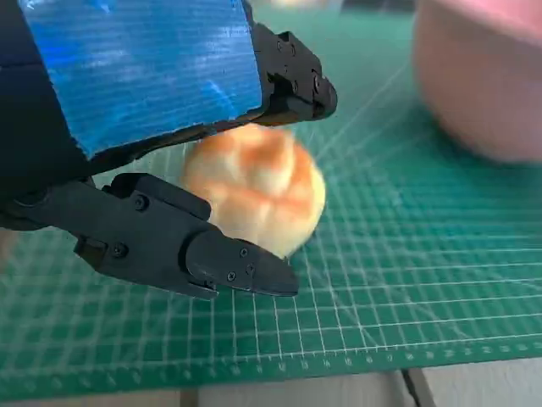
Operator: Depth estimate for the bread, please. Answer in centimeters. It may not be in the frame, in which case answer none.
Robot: 13.4 cm
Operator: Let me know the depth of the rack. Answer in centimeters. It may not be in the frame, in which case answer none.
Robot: none
